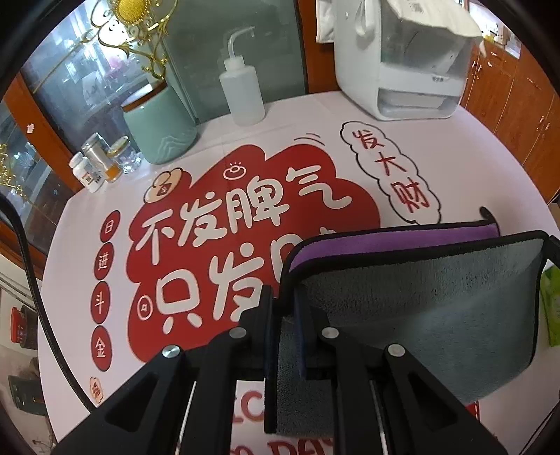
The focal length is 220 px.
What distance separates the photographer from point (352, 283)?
4.97 inches

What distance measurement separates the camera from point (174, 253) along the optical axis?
0.780ft

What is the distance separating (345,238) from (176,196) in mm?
236

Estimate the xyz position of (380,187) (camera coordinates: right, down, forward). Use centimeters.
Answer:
(12.5, -6.1, 24.0)

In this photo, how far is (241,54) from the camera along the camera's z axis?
1.011 ft

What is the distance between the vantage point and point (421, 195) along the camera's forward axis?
0.739 ft

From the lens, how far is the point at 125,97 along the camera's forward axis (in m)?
0.295

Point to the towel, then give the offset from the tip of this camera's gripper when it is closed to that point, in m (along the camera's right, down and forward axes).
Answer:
(438, 298), offset (0.119, 0.011, -0.007)

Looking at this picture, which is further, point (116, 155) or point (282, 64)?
point (282, 64)

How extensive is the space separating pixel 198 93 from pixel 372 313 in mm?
484

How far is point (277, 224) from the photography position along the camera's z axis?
235mm

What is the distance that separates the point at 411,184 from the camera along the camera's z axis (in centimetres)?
23.6

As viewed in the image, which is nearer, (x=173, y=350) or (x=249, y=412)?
(x=173, y=350)

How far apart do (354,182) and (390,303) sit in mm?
168

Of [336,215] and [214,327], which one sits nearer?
[214,327]

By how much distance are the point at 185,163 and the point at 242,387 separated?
32.9cm

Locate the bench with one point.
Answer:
[473,165]

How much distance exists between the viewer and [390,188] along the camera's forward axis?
9.35 inches

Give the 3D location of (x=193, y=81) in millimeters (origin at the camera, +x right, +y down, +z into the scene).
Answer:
(-176, -321, 334)
